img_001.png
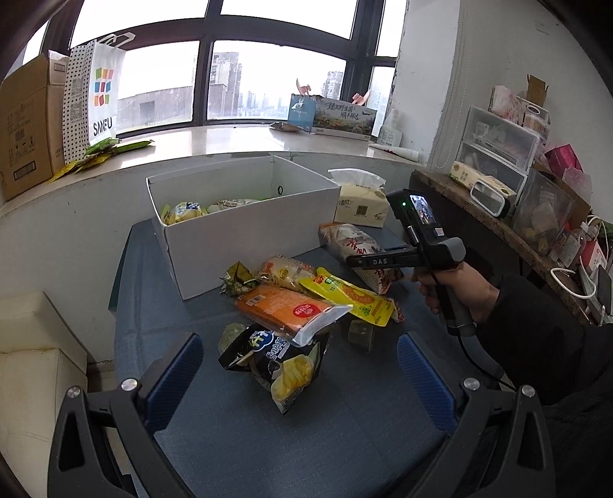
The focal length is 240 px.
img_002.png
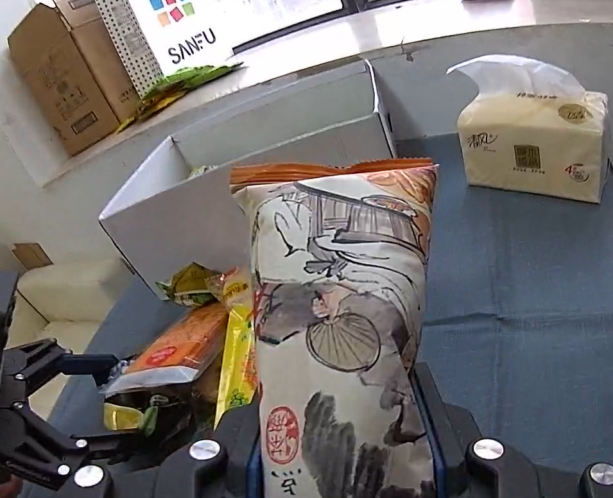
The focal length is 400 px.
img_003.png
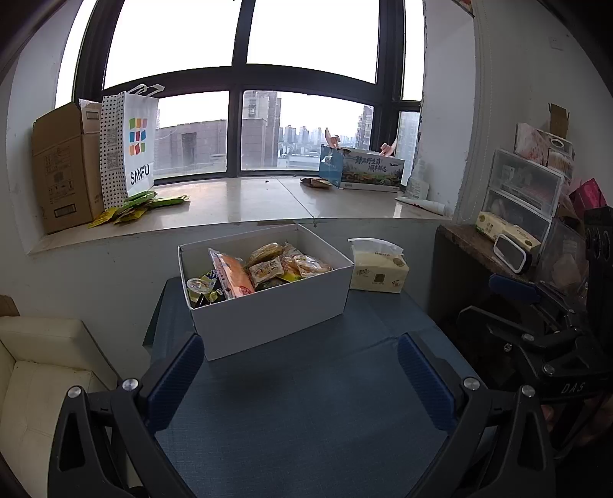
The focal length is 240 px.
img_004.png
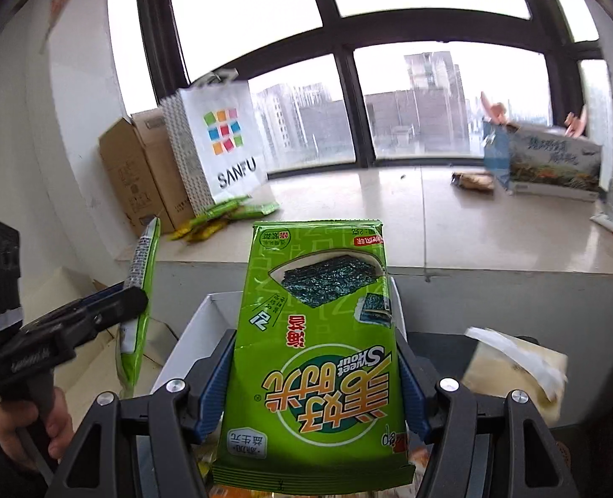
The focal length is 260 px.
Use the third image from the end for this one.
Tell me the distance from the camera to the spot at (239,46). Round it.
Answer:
The spot at (239,46) sits about 41 inches away.
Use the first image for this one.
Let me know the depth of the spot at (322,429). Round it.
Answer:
8 inches or so.
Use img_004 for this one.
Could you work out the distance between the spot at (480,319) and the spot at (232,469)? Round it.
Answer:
I'd say 15 inches.
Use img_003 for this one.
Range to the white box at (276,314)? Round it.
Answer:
It's 15 inches away.
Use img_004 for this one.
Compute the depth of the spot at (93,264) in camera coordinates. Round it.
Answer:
34 inches or so.
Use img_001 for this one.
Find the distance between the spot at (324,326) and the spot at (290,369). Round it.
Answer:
Estimated: 2 inches.
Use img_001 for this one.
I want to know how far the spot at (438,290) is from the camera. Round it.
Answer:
11 inches or so.
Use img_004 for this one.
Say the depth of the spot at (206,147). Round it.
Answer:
That's 27 inches.
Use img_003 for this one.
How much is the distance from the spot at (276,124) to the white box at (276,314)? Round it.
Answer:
They're about 36 inches apart.
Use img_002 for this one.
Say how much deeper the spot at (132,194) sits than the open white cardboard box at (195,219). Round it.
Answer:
That's about 3 inches.
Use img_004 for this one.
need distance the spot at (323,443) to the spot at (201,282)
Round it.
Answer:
It comes to 20 inches.
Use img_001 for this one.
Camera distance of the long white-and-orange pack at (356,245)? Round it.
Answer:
Its depth is about 15 inches.
